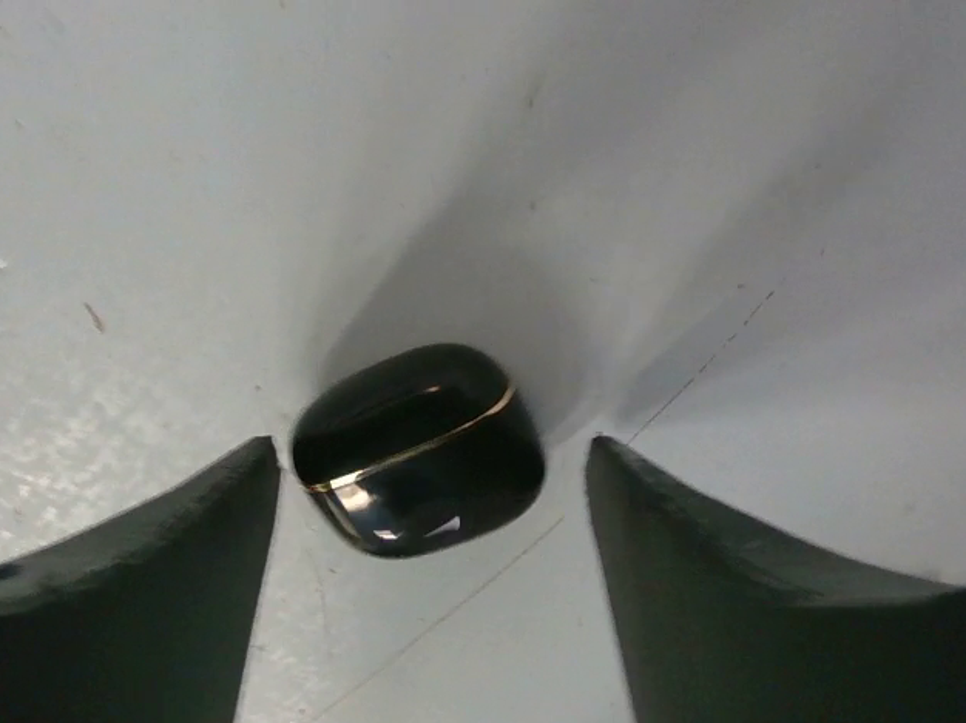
The Euclidean distance from the gripper fingertips to the glossy black charging case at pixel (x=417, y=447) is 0.8 in.
